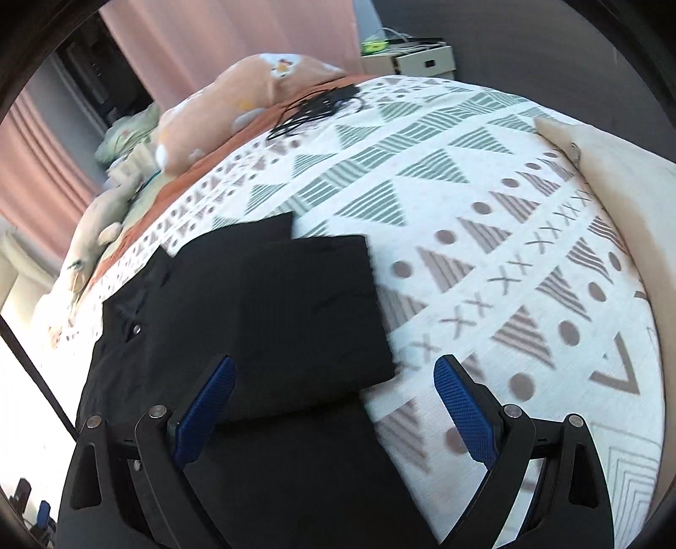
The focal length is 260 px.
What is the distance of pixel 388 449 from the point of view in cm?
13.3

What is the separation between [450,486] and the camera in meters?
0.106

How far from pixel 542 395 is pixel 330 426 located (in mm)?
133

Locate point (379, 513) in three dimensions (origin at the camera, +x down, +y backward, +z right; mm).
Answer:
(122, -104, 26)

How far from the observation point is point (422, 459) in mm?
122

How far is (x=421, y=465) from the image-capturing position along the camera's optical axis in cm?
12.0

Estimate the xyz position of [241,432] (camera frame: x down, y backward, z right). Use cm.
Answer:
(9.7, -15.4, -6.2)

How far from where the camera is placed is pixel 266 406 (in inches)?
6.17

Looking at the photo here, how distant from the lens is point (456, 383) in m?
0.088

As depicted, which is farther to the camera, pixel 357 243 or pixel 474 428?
pixel 357 243

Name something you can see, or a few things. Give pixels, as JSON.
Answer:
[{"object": "black shirt", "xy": [270, 312]}]

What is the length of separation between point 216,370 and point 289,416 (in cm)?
8.0

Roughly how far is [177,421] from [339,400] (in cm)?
11.2

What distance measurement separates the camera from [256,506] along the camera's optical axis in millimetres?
116

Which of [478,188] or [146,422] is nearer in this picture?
[146,422]

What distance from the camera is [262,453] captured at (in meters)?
0.143

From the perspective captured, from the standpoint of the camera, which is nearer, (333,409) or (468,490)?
(468,490)

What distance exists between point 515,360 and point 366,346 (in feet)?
0.318
